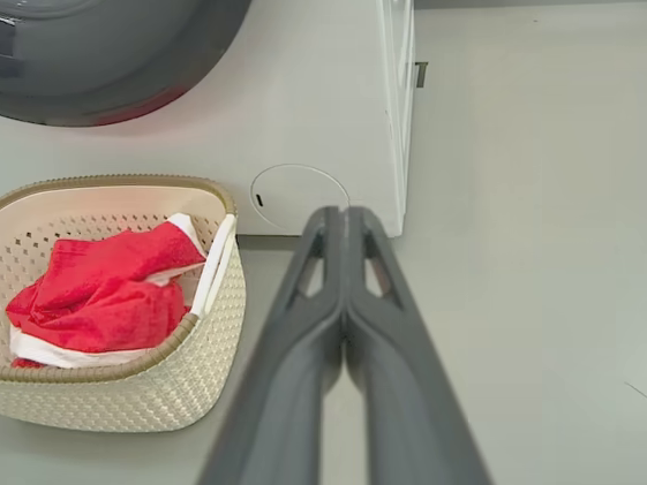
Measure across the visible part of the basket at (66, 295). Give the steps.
Real size: about 25.4 cm
Edge pixels: (66, 180), (66, 427)
Size in pixels = 427 - 180 = 247 px
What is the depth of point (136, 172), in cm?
62.4
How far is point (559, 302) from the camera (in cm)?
59.2
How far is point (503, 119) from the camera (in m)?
0.844
